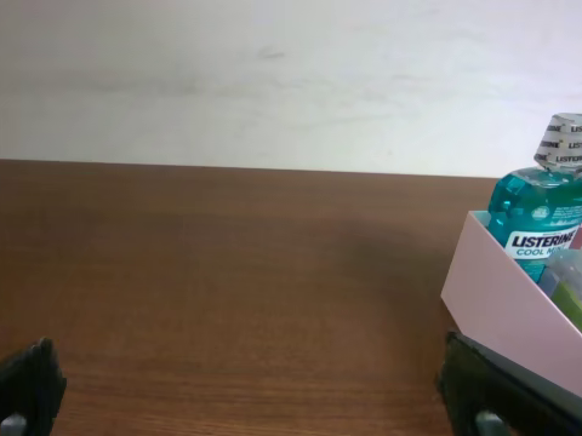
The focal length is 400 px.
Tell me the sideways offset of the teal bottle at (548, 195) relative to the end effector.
Right 20.3 centimeters.
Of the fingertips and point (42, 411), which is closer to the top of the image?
The fingertips.
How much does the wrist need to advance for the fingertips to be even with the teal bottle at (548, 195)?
17.8 centimeters.
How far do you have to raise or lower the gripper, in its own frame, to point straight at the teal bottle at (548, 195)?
Down 3.1 centimeters.
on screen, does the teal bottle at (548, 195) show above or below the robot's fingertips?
Above.
